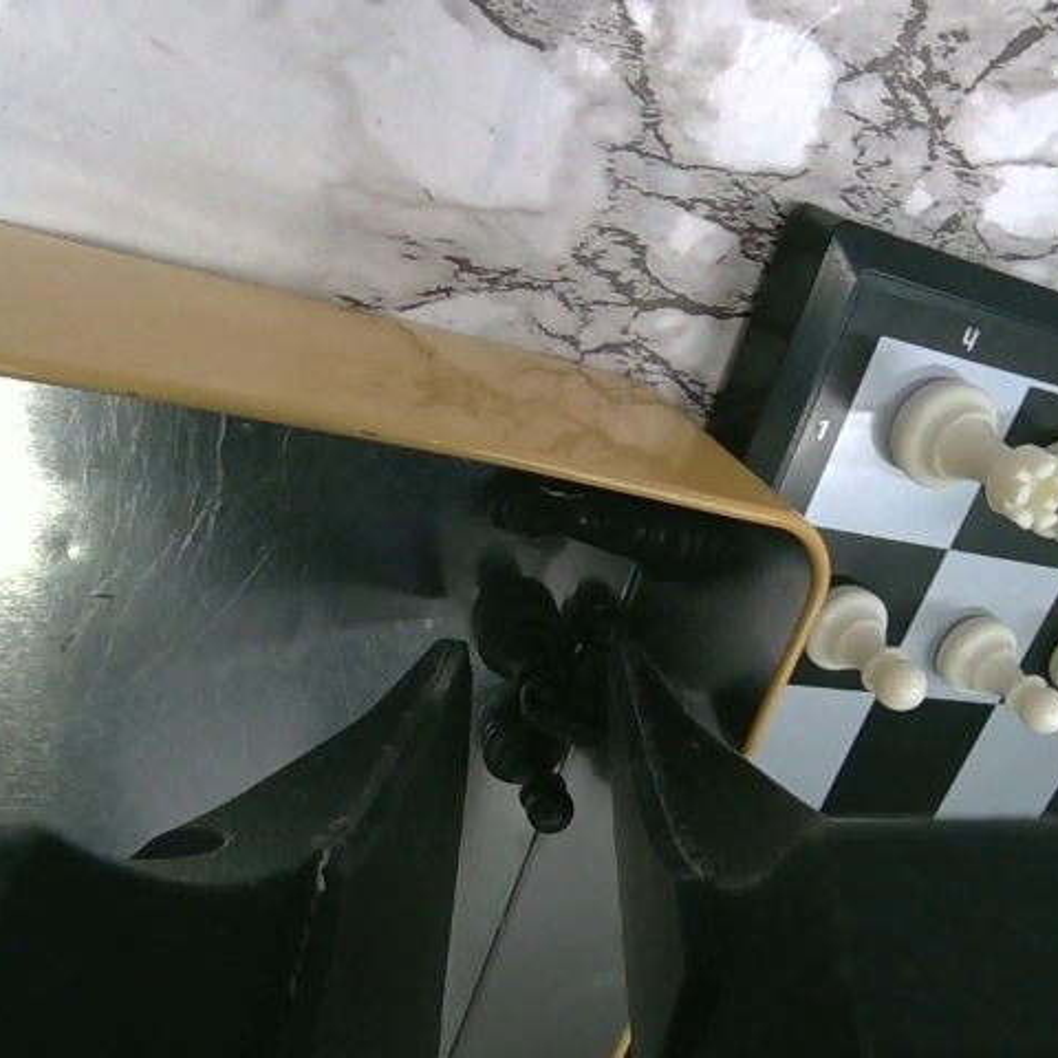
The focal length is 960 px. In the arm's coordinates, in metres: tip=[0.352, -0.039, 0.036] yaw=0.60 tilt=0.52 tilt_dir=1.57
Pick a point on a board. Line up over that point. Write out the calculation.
Board: pixel (882, 318)
Spot straight below the gripper: (538, 661)
Error right in the picture ≈ 0.057 m
Error up in the picture ≈ 0.050 m
Picture right, in the arm's axes = (cos(yaw), sin(yaw)) = (cos(0.60), sin(0.60)) = (0.825, 0.565)
Picture up, in the arm's axes = (-sin(yaw), cos(yaw)) = (-0.565, 0.825)
Move = error right * picture right + error up * picture up = 0.057 * (0.825, 0.565) + 0.050 * (-0.565, 0.825) = (0.019, 0.073) m
Goal = tip + move = (0.352, -0.039) + (0.019, 0.073) = (0.371, 0.034) m
Length of the move = sqrt(0.019^2 + 0.073^2) = 0.075 m
Already lined up (within 0.02 m)? 0.075 >= 0.02, so no
